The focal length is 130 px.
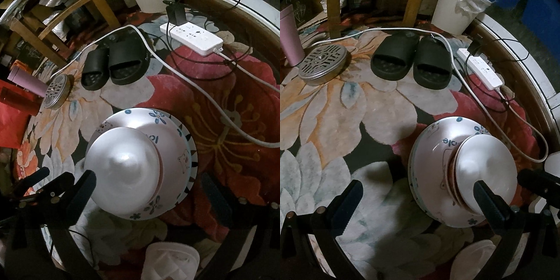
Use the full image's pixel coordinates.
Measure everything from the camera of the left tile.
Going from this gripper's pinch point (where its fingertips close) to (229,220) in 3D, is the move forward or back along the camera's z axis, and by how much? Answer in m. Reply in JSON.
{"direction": "back", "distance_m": 0.074}

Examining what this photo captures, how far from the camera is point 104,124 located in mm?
239

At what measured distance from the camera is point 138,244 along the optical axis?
0.218 metres

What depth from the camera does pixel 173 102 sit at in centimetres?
25.9

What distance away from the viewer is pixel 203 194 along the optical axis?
0.678ft

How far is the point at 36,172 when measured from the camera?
0.584ft

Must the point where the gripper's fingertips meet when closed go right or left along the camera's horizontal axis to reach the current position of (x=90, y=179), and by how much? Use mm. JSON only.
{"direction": "left", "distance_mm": 50}

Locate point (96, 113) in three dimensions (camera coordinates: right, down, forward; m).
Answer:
(-0.112, -0.066, 0.322)

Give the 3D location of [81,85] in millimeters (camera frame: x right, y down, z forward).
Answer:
(-192, -175, 373)

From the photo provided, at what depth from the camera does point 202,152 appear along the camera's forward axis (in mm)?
222

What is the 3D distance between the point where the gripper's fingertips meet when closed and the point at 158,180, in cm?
2.1

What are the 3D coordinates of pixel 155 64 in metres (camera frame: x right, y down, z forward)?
(0.037, -0.188, 0.293)

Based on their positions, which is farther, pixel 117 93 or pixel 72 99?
pixel 72 99

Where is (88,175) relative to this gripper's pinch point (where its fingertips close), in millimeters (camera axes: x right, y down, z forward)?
(-51, -4, -27)

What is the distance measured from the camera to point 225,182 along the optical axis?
7.66 inches

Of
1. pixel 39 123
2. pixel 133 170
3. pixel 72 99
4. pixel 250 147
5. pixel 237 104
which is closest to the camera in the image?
pixel 133 170

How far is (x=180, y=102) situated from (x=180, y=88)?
0.035 metres

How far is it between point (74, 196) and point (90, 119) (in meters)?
0.278

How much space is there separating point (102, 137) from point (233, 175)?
232 mm

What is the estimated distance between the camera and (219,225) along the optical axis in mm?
176

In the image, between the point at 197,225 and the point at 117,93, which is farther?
the point at 117,93

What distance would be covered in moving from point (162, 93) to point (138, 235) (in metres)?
0.308

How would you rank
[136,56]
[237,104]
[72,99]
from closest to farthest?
[237,104], [136,56], [72,99]

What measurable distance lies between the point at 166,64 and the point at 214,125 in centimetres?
17.5

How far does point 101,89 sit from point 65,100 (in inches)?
6.22

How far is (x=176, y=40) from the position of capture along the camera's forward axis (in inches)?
11.13

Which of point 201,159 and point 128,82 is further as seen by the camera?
point 128,82
